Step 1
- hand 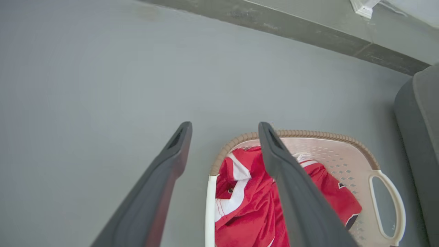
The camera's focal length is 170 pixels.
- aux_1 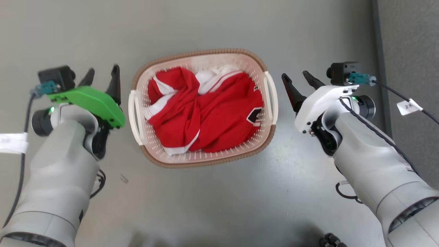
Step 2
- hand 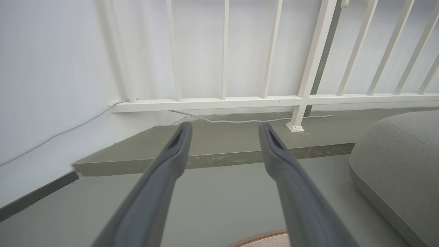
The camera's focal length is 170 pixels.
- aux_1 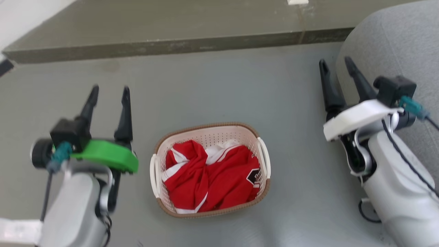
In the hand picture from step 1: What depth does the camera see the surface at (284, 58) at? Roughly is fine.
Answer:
0.50 m.
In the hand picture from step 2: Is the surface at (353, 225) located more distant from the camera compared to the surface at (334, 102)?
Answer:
No.
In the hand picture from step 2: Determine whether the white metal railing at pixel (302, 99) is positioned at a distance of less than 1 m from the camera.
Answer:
Yes.
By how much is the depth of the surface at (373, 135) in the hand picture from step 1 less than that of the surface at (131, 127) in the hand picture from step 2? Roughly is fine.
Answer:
0.31 m.
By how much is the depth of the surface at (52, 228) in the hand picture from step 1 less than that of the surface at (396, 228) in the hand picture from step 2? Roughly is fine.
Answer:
0.22 m.
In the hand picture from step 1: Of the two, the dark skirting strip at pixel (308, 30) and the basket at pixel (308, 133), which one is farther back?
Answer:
The dark skirting strip.
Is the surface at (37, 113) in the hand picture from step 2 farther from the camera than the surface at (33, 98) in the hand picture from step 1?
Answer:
Yes.
